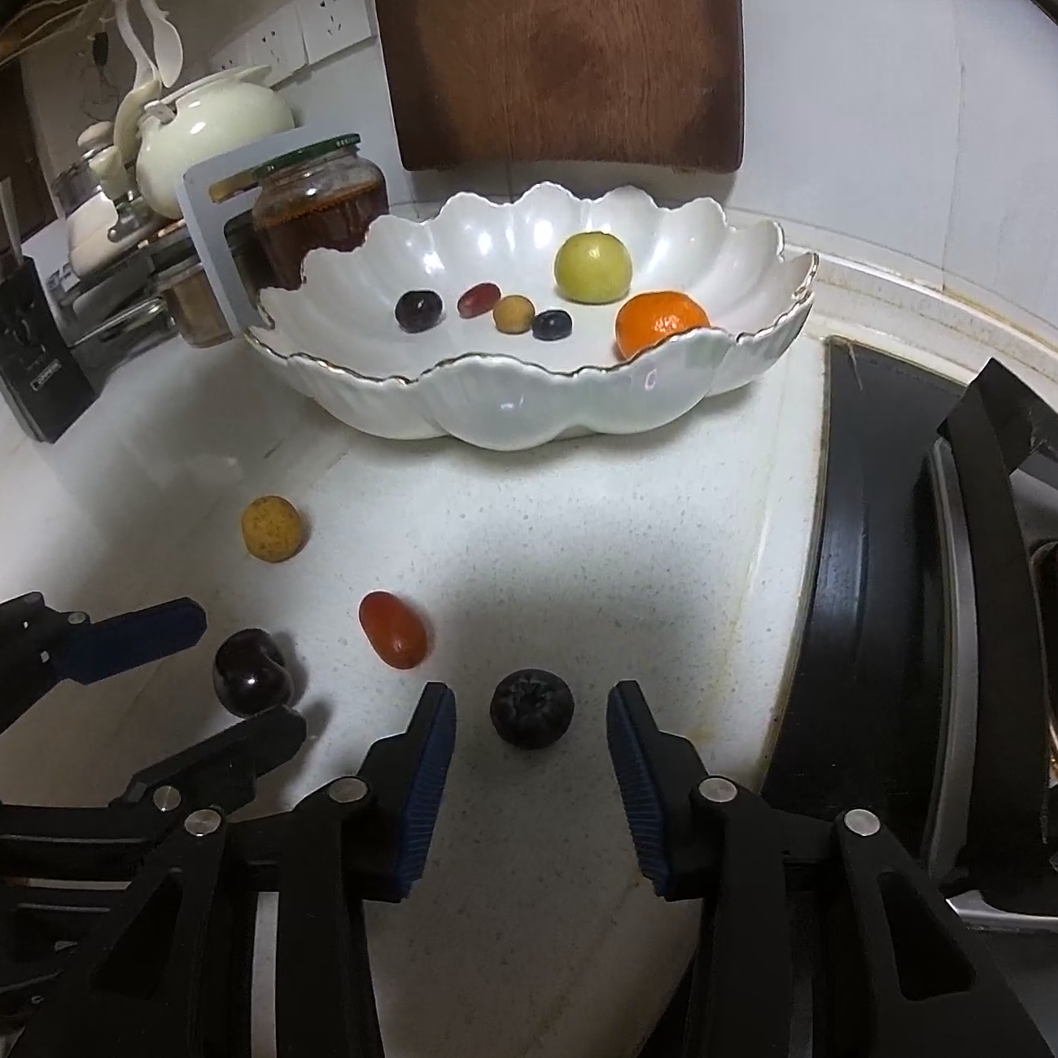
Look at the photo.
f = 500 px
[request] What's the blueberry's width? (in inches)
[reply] 0.9 inches
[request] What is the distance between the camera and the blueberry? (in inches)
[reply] 5.0 inches
